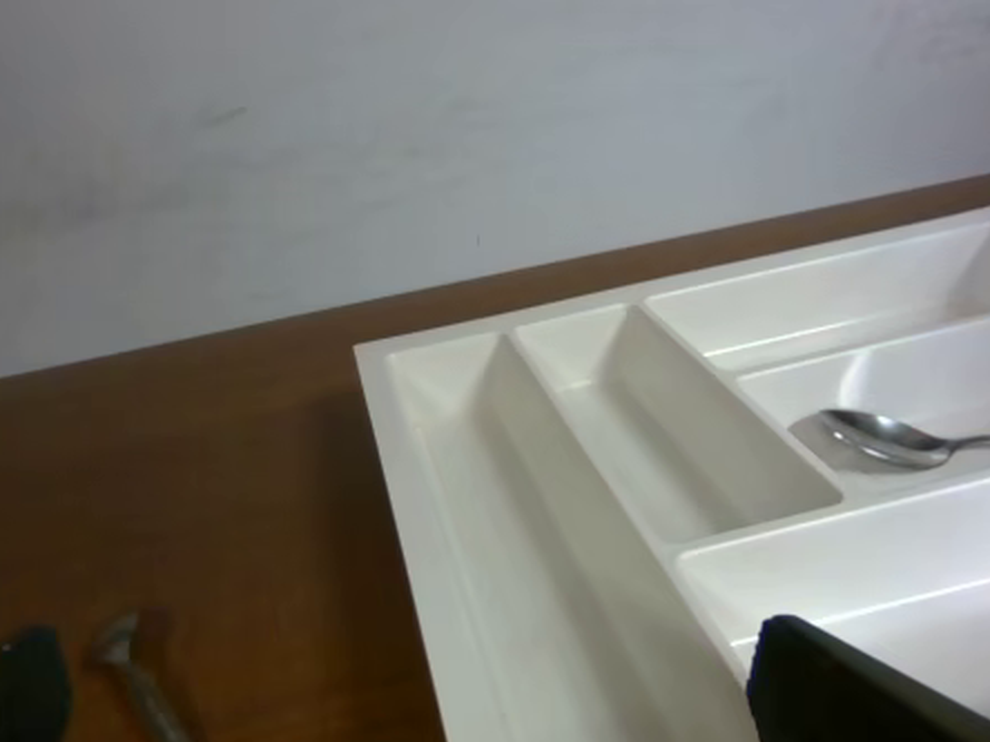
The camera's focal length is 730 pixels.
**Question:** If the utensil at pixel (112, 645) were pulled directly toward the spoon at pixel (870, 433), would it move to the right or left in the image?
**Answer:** Right

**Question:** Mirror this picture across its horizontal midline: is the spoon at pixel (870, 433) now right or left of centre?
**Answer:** Right

